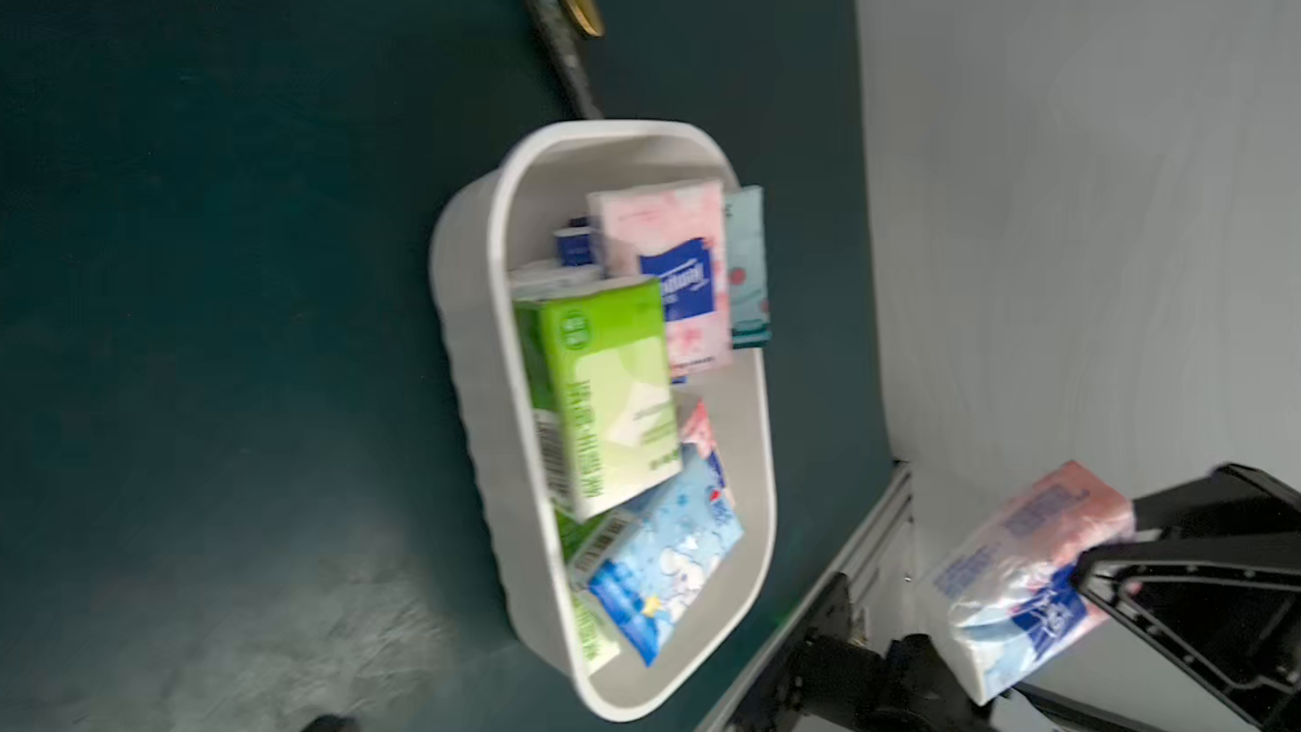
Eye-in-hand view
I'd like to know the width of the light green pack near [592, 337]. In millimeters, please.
51 millimetres
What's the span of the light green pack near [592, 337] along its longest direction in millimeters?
72 millimetres
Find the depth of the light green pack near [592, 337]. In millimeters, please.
205 millimetres
